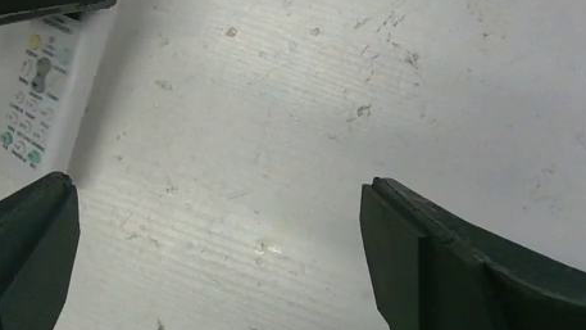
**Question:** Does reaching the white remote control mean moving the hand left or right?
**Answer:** left

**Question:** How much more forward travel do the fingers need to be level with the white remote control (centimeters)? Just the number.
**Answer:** 12.1

